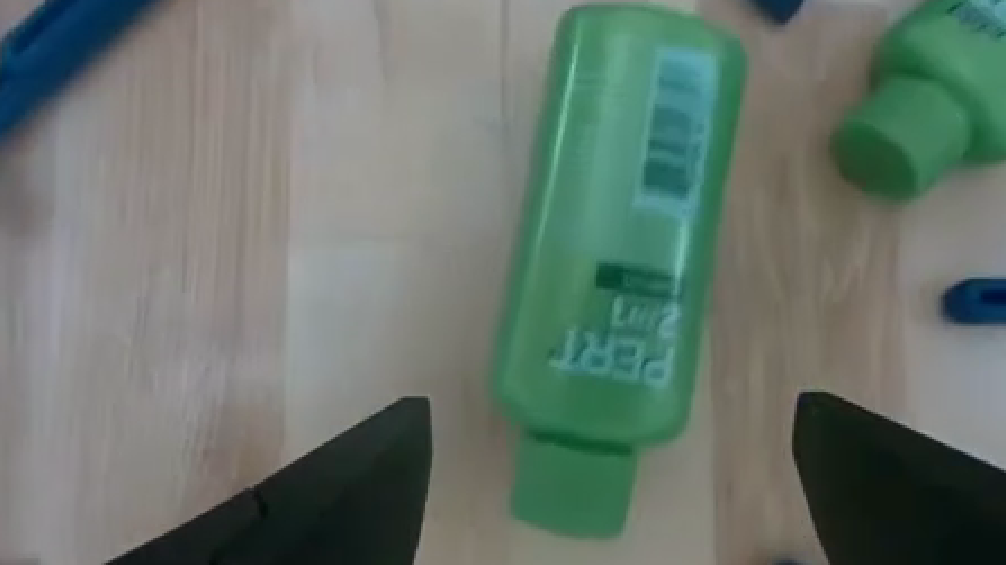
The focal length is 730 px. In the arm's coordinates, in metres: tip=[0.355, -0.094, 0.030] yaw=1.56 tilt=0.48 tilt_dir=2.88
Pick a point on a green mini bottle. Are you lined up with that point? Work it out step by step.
Green mini bottle: pixel (613, 259)
Where the gripper would land: (600, 405)
Error right in the image ~ 0.002 m
Error up in the image ~ 0.026 m
Image right, in the arm's axes = (cos(yaw), sin(yaw)) = (cos(1.56), sin(1.56)) = (0.011, 1.000)
Image up, in the arm's axes = (-sin(yaw), cos(yaw)) = (-1.000, 0.011)
Move = error right * image right + error up * image up = 0.002 * (0.011, 1.000) + 0.026 * (-1.000, 0.011) = (-0.026, 0.002) m
New position = tip + move = (0.355, -0.094) + (-0.026, 0.002) = (0.329, -0.092) m
Length of the move = sqrt((-0.026)**2 + 0.002**2) = 0.026 m
Lined up (within 0.02 m)? 0.026 >= 0.02, so no
